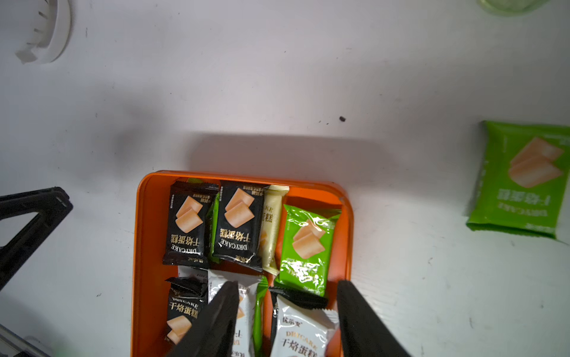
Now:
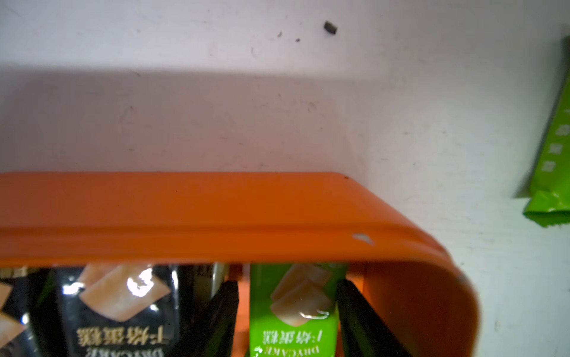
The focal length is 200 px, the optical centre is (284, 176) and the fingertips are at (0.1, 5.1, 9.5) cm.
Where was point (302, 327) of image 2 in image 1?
[308, 260]
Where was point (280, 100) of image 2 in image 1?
[317, 148]
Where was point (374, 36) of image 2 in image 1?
[364, 122]
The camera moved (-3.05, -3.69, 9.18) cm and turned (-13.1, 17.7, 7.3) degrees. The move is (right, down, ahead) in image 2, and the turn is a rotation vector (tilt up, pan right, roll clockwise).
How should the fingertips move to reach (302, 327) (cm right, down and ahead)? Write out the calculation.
In image 1: (308, 260)
Lens distortion: small
Corrected for the turn = (308, 260) rotated by (13.1, -17.7, -7.3) degrees = (253, 211)
Shift in y = 211 - 327 = -116 px
Pixels from centre = 211 - 176 = 35 px
Depth = (focal length * move down - pixels from centre * move ahead) / shift = (200 * (-3.69) - 35 * 9.18) / (-116) = (-738 - 321.3) / (-116) = -1059.3 / (-116) = 9.1 cm
Right of the camera: about 0.8 cm
Down from the camera: about 6.4 cm
From the fingertips = (right, down, depth) - fingertips = (0.8, 6.4, 9.1) - (0.1, 5.1, 9.5) = (0.7, 1.3, -0.4) cm
Between the fingers? maybe
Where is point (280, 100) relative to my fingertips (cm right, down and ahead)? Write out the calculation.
In image 1: (317, 148)
Lens distortion: small
Corrected for the turn = (317, 148) rotated by (13.1, -17.7, -7.3) degrees = (248, 98)
Shift in x = 248 - 280 = -32 px
Pixels from centre = 248 - 284 = -36 px
Depth = (focal length * move right - pixels from centre * move ahead) / shift = (200 * (-3.05) - (-36) * 9.18) / (-32) = (-610 - (-330.48)) / (-32) = -279.52 / (-32) = 8.7 cm
Right of the camera: about -0.2 cm
Down from the camera: about -3.1 cm
From the fingertips = (right, down, depth) - fingertips = (-0.2, -3.1, 8.7) - (0.1, 5.1, 9.5) = (-0.3, -8.2, -0.8) cm
Between the fingers? no
